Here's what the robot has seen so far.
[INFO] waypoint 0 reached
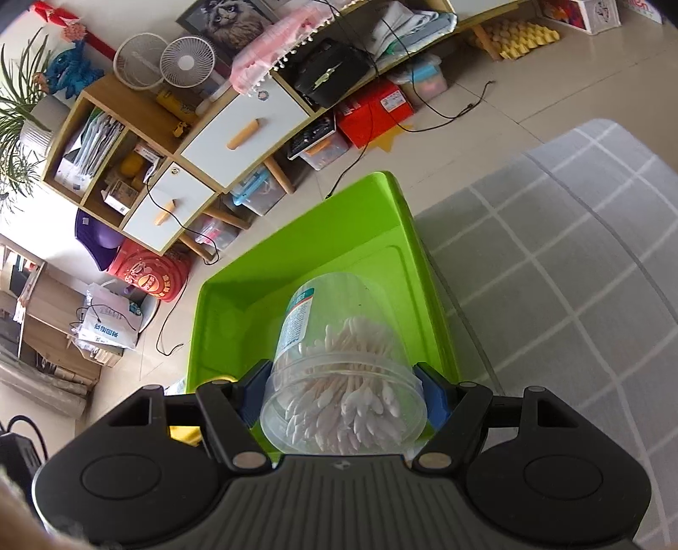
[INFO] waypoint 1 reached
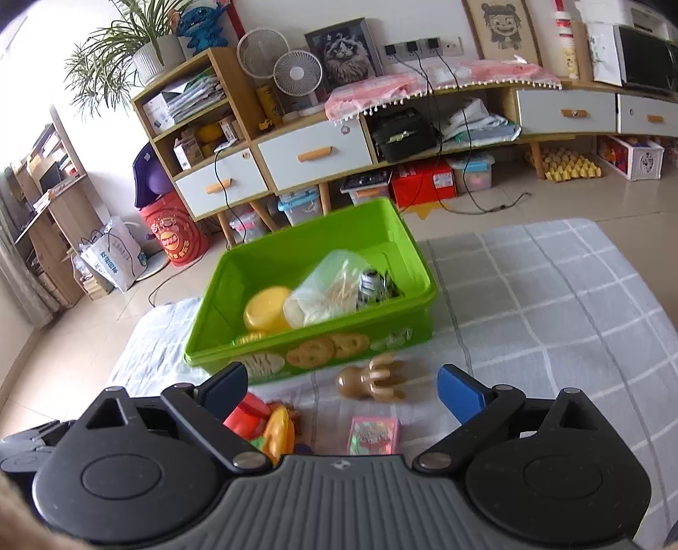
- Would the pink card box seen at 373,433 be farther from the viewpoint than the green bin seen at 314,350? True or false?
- False
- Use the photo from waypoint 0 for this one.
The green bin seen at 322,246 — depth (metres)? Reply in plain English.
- Roughly 0.301 metres.
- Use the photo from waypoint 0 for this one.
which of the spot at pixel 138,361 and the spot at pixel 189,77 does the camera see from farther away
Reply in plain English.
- The farther one is the spot at pixel 138,361.
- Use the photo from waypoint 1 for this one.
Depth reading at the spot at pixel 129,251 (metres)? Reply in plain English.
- It's 1.399 metres away.
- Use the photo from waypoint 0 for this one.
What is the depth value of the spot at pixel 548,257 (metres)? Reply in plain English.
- 0.194 metres.
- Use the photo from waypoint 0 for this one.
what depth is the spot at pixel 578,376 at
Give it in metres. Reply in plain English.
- Looks like 0.151 metres.
